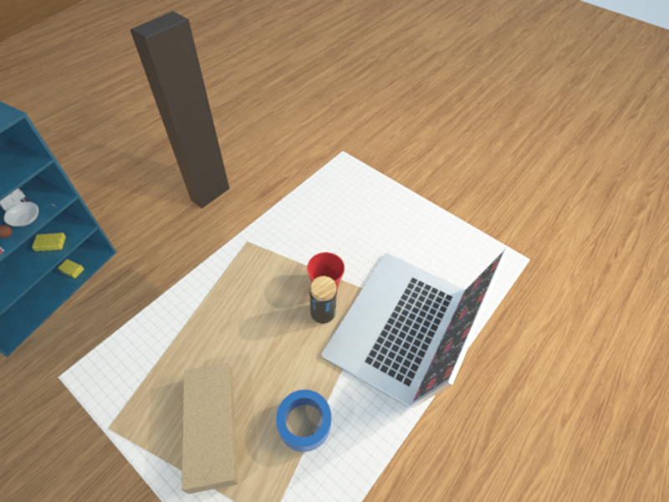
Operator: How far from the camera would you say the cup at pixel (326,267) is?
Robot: 109.3 cm or so.
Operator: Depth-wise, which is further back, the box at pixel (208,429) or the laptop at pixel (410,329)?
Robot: The farther one is the laptop.
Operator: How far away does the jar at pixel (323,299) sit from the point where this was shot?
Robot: The camera is 93.8 cm from the jar at pixel (323,299).
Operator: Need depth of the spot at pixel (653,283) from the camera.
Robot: 217.6 cm, roughly.
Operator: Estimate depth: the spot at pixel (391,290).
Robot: Maybe 107.8 cm.
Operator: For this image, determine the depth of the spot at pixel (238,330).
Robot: About 101.7 cm from the camera.
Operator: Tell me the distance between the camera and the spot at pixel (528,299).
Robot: That's 209.9 cm.
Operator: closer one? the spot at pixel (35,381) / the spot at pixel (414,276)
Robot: Closer: the spot at pixel (414,276)
